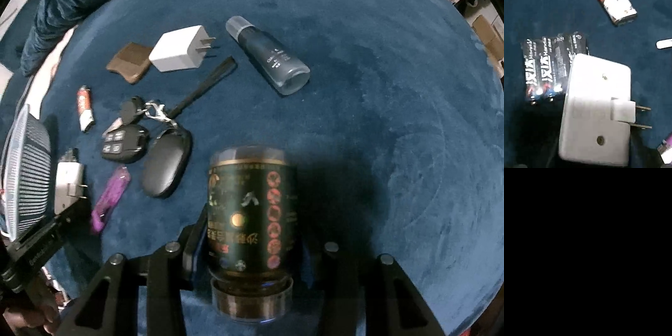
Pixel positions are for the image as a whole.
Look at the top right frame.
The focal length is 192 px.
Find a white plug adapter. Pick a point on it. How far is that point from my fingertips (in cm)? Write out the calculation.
Where the fingertips would meet: at (596, 134), depth ≈ 13.1 cm
White plug adapter: at (596, 114), depth ≈ 10.6 cm
Ahead = object depth − fingertip depth = 10.6 − 13.1 = -2.5 cm
Right of the fingertips ≈ 0.0 cm
Down from the fingertips ≈ -1.8 cm
Straight-line distance = √(ahead² + right² + down²) = √((-2.5)² + 0.0² + (-1.8)²) = 3.1 cm
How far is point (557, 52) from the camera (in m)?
0.13
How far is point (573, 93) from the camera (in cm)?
10.7
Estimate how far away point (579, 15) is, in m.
0.15
